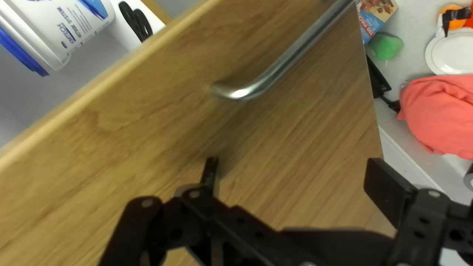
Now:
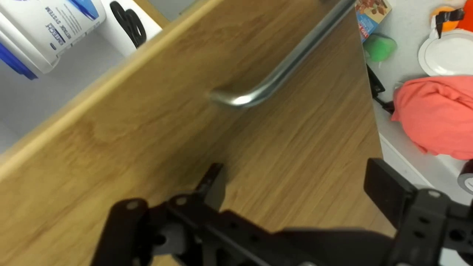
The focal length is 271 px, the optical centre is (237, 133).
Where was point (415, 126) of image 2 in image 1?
[421, 125]
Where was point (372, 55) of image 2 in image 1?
[378, 54]
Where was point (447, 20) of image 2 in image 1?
[454, 18]
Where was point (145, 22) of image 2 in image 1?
[152, 21]
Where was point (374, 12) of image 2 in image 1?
[380, 10]
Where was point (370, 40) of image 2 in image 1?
[375, 39]
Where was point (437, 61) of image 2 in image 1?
[444, 60]
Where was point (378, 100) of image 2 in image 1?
[385, 99]
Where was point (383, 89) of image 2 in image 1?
[389, 88]
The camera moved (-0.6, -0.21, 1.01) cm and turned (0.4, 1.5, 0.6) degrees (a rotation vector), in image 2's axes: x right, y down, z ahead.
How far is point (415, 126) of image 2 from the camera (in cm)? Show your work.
Same point in image 1: (421, 125)
Lens distortion: small
Corrected for the turn = (421, 125) rotated by (-0.4, -1.5, -0.6) degrees = (411, 125)
Parallax in x = 411 - 415 = -4 px, too small to triangulate
Depth ≈ 78.0 cm
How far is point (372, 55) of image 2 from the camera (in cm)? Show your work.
Same point in image 1: (378, 54)
Lens distortion: small
Corrected for the turn = (378, 54) rotated by (-0.4, -1.5, -0.6) degrees = (368, 56)
Parallax in x = 368 - 372 = -4 px, too small to triangulate
Depth ≈ 74.3 cm
